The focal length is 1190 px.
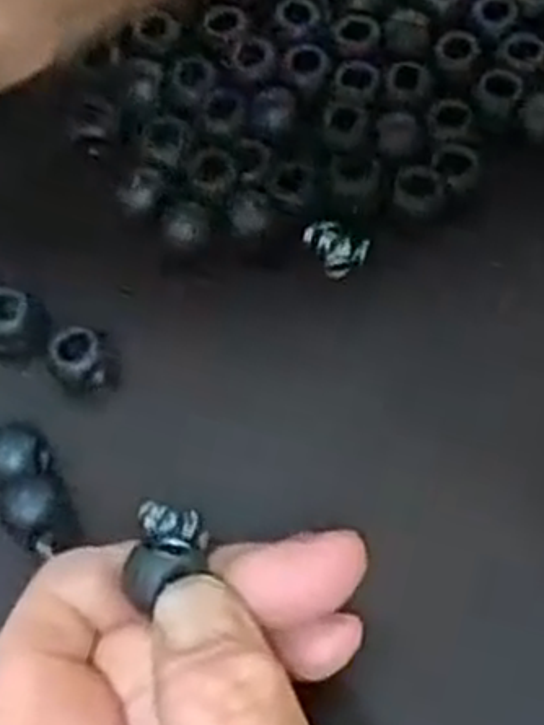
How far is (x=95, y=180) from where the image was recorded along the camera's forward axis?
1.014 ft

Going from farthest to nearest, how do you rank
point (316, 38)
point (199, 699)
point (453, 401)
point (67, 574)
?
point (316, 38), point (453, 401), point (67, 574), point (199, 699)

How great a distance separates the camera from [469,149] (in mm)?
306

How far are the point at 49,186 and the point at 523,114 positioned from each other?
0.401 ft

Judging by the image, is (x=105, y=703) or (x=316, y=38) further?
(x=316, y=38)

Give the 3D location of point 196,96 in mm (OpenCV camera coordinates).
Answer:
(-19, -69, 317)

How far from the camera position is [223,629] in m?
0.21

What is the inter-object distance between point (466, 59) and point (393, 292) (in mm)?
68

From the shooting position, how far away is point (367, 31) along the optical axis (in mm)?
324

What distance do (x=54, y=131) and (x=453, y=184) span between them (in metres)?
0.10

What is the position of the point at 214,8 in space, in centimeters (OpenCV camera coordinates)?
(-1.5, -9.5, 33.2)

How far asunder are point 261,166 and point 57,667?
0.15m

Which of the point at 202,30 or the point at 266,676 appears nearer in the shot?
the point at 266,676

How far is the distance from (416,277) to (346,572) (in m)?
0.10

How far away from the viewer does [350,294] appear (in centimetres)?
30.2

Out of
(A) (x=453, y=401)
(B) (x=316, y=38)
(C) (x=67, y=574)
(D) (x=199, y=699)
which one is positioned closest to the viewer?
(D) (x=199, y=699)

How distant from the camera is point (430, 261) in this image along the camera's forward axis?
0.986 feet

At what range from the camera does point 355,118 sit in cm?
31.2

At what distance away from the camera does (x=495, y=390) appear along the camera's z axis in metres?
0.29

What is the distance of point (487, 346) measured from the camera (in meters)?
0.30

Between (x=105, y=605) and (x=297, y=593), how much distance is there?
3.5 cm

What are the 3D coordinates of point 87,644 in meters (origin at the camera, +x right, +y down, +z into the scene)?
(-0.033, 0.051, 0.216)
